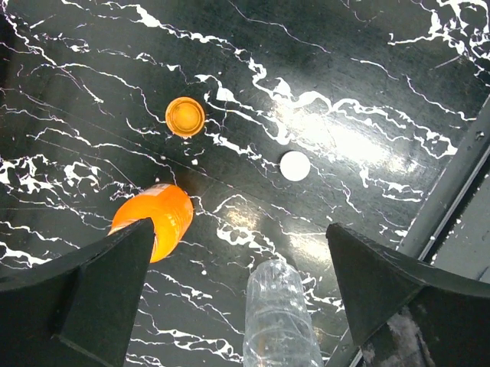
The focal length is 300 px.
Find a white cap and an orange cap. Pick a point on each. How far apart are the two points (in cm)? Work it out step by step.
White cap: at (295, 162), depth: about 33.0 cm
Orange cap: at (184, 115), depth: about 32.3 cm
Offset in the image plane: about 13.1 cm
Depth offset = 33.0 - 32.3 = 0.7 cm
Total distance = sqrt(offset in the image plane^2 + depth offset^2) = sqrt(13.1^2 + 0.7^2) = 13.1 cm
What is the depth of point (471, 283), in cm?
7.4
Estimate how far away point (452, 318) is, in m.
0.066
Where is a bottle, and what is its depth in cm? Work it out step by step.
Pixel: (164, 202)
Edge pixels: (127, 200), (181, 235)
Span in pixels = sqrt((181 - 127)^2 + (235 - 200)^2) = 64 px
Physical span: about 5.9 cm
Distance = focal length * physical span / span in pixels = 300 * 5.9 / 64 = 27.7 cm
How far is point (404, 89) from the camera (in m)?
0.310
